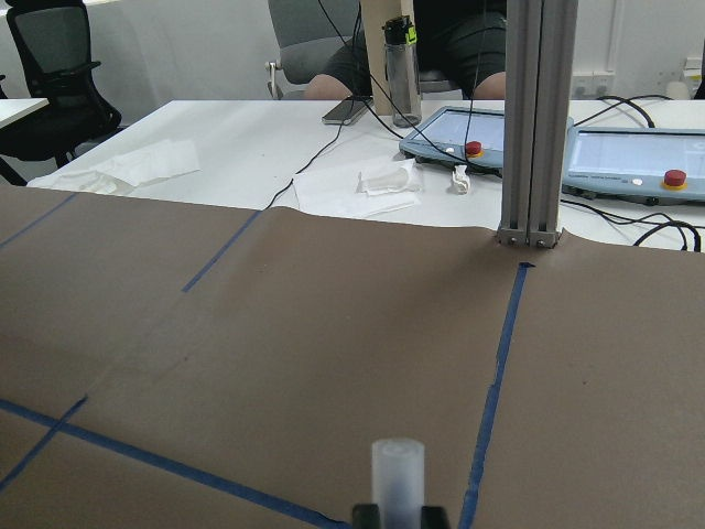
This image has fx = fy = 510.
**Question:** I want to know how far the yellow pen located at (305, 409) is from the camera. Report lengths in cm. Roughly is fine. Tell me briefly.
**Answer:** I don't see a yellow pen.

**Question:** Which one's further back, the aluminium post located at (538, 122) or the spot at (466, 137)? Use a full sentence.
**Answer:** Ranking the aluminium post located at (538, 122) and the spot at (466, 137) by depth, the farther comes out as the spot at (466, 137).

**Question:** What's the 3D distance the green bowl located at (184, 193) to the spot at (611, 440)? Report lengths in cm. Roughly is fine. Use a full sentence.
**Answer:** I don't see the green bowl anywhere in the frame.

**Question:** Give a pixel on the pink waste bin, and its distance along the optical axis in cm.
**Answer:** I don't see the pink waste bin anywhere in the frame.

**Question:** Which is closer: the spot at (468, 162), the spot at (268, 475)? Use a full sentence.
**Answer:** Comparing how far the spot at (468, 162) and the spot at (268, 475) are from the camera, the nearer is the spot at (268, 475).

